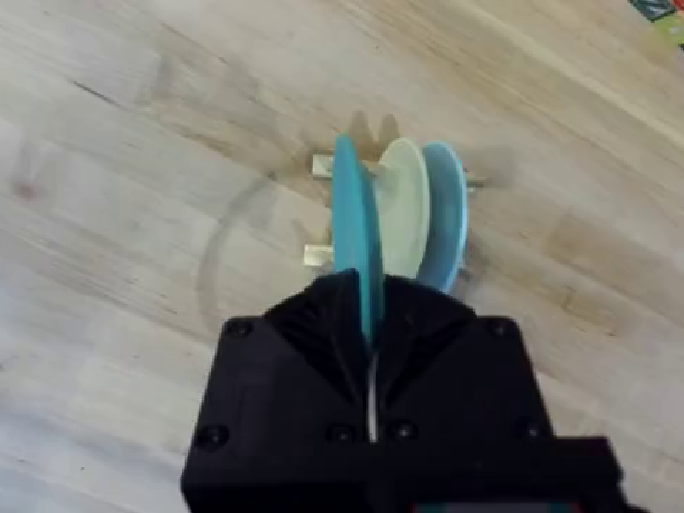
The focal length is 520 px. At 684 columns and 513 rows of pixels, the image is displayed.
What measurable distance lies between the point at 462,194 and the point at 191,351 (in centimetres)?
24.1

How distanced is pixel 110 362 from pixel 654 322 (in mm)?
455

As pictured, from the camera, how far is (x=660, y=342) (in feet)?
1.49

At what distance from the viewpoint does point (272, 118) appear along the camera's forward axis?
390mm

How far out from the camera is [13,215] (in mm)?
380

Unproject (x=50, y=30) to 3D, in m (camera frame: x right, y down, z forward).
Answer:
(-0.200, -0.156, 0.366)

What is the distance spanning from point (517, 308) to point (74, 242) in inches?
13.74

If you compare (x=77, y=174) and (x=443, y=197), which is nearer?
(x=443, y=197)

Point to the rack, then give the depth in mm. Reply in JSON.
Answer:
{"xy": [319, 257], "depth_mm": 391}

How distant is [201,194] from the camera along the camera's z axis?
392 millimetres

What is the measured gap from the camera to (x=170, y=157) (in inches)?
15.19

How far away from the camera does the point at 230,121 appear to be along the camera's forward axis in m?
0.39

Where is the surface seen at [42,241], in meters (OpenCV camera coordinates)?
(-0.215, -0.011, 0.384)

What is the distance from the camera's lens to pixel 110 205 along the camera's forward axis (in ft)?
1.27

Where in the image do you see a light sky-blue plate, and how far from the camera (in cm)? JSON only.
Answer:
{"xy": [446, 214], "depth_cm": 31.0}

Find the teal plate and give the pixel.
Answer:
[355, 244]

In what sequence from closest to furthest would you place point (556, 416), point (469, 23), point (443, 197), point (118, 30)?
point (443, 197)
point (118, 30)
point (469, 23)
point (556, 416)

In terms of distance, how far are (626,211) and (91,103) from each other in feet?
1.41

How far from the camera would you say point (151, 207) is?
38.9 centimetres

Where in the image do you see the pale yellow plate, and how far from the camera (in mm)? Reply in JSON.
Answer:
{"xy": [402, 200], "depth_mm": 329}

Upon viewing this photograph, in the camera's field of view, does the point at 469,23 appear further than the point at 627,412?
No
